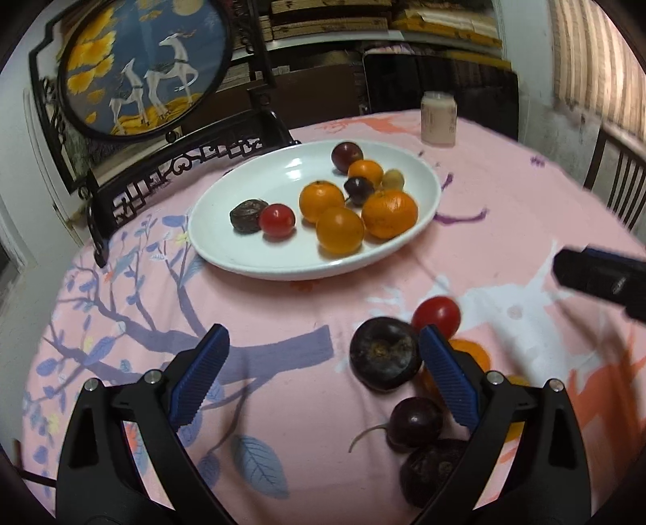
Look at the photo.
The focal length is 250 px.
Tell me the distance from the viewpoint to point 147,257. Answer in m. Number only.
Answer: 0.248
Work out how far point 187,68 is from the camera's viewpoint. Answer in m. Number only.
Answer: 0.266
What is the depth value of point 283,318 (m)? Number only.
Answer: 0.168
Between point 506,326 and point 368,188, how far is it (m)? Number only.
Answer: 0.170
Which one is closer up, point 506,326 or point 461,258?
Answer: point 506,326
